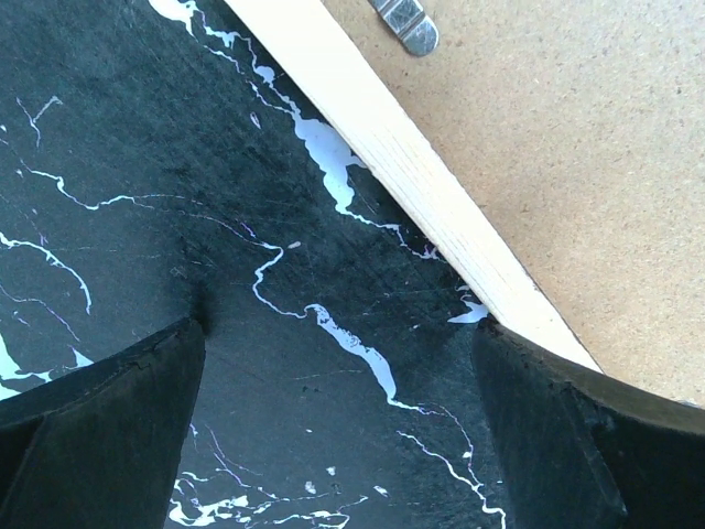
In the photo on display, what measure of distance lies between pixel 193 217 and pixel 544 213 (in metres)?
0.10

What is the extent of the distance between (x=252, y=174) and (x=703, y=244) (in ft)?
0.43

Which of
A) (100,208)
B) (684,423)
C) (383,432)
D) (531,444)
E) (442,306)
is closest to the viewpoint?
(684,423)

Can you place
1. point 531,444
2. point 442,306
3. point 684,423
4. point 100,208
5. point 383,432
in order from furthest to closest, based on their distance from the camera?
point 383,432 → point 442,306 → point 100,208 → point 531,444 → point 684,423

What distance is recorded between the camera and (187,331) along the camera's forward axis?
0.13 m

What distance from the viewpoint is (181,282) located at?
14.2 centimetres

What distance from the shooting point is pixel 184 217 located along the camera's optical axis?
13.4 cm

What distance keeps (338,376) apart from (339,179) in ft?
0.23

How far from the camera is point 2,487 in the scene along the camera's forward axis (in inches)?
2.35

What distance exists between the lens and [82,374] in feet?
0.31

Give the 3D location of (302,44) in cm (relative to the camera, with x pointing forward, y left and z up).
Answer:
(10.4, 1.1, 4.8)

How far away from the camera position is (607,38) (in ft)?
0.37

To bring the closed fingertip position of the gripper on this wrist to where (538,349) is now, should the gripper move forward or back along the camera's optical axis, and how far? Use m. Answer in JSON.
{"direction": "back", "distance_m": 0.037}

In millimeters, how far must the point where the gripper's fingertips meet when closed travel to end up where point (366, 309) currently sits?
11

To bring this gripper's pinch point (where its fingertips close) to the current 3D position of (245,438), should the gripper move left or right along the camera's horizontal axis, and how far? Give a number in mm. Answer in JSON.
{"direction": "left", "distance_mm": 34}

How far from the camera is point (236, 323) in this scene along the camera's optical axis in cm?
15.0

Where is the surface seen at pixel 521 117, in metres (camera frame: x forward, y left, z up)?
(0.120, -0.042, 0.037)

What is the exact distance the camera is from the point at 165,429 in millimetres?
114

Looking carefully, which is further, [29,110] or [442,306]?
[442,306]

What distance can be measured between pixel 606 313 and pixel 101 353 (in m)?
0.16

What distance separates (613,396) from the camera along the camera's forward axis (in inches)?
3.34

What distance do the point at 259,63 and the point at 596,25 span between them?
0.269 ft

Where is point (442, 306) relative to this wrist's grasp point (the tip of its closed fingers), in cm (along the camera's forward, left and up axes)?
(0.6, -3.4, 0.5)

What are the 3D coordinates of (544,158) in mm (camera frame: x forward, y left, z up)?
(125, -50, 28)

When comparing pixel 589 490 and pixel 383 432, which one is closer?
pixel 589 490

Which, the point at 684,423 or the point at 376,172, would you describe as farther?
the point at 376,172
